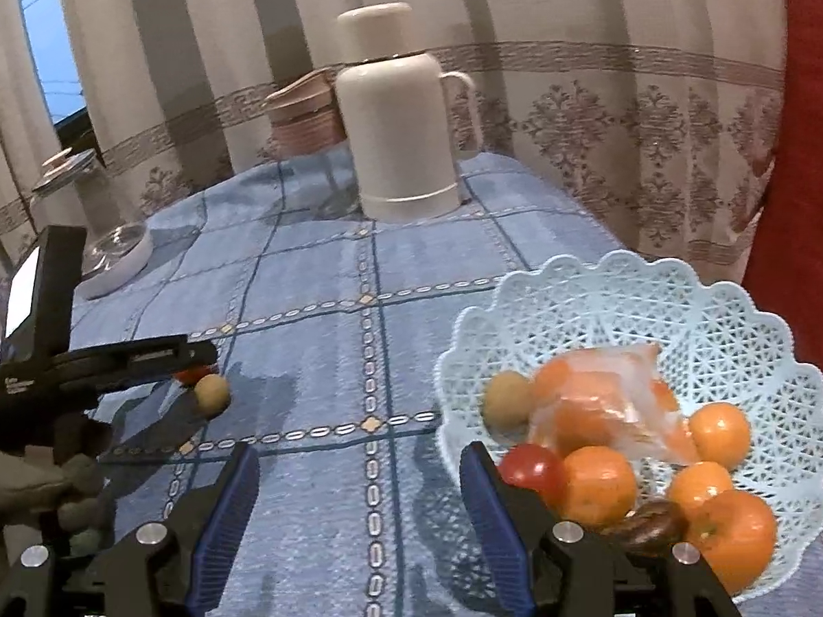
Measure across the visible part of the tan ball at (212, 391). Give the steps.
True span ≈ 2.9 cm
Edge pixels: (208, 374), (218, 415)
Apparent span = √((218 − 208)² + (415 − 374)²) = 42 px
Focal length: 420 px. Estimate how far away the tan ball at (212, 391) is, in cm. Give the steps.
Distance from the camera = focal length × true span / apparent span = 420 × 2.9 / 42 = 29.0 cm
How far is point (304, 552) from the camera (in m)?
0.189
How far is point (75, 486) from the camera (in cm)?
18.1
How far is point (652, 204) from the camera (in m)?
0.600
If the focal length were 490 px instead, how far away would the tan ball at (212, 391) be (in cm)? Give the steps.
Distance from the camera = focal length × true span / apparent span = 490 × 2.9 / 42 = 33.8 cm
